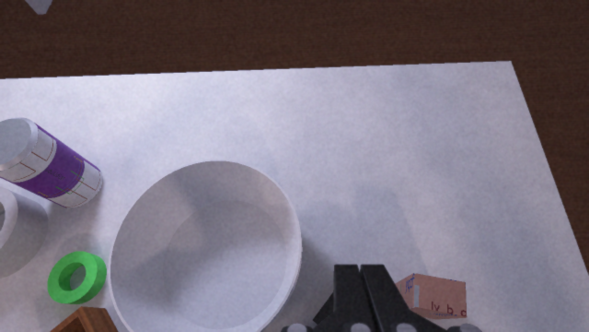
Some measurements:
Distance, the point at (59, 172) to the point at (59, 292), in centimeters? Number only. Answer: 14
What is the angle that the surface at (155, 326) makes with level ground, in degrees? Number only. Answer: 77
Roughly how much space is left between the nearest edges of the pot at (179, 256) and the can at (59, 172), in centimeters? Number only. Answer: 11
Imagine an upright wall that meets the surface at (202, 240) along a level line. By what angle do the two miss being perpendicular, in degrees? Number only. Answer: 0
